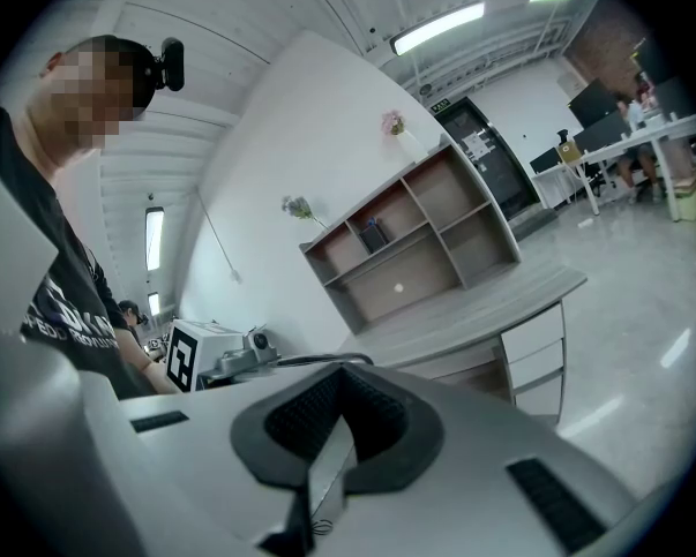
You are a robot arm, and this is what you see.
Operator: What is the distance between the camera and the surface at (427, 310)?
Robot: 0.716 meters.
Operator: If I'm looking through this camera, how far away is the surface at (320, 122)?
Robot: 0.815 meters.
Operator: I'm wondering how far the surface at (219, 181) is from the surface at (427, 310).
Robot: 1.999 meters.
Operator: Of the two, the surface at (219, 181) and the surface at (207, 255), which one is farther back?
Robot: The surface at (207, 255).
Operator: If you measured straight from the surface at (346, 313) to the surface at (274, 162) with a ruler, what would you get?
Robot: 1.118 meters.
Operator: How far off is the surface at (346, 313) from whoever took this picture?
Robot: 0.967 meters.
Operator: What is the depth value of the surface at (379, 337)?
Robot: 0.759 meters.
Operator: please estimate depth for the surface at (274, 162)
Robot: 1.011 meters.
